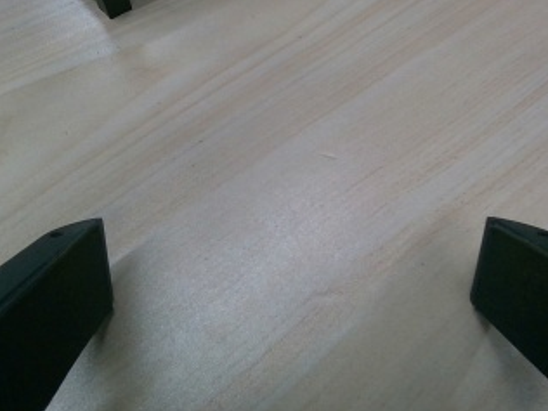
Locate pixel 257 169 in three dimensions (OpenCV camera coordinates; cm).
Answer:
(-0.6, -1.3, 13.1)

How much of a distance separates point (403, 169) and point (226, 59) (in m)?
0.08

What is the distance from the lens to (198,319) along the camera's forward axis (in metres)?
0.10

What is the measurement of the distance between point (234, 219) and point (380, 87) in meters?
0.08

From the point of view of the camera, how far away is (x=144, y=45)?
0.497 ft

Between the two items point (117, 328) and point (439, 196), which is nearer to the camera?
point (117, 328)

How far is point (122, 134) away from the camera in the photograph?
0.13 meters

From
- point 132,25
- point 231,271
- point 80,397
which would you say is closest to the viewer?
point 80,397

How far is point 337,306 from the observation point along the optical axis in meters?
0.11

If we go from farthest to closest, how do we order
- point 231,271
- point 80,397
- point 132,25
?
point 132,25, point 231,271, point 80,397

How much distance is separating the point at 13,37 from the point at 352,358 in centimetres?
17.7

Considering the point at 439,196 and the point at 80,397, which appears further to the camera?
the point at 439,196

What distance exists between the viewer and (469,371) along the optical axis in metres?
0.10

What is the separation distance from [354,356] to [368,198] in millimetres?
50

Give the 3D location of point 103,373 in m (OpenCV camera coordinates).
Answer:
(-0.039, 0.039, 0.084)

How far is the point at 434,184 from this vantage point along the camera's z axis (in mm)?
132

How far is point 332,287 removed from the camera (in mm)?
112

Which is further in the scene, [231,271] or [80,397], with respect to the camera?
[231,271]

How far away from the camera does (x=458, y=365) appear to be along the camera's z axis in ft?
0.35

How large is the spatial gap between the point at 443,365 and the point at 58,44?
18.0cm

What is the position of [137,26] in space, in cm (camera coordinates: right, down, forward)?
(-5.8, -7.6, 15.5)

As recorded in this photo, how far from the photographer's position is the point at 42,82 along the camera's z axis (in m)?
0.14

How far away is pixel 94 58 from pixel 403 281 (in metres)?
0.14
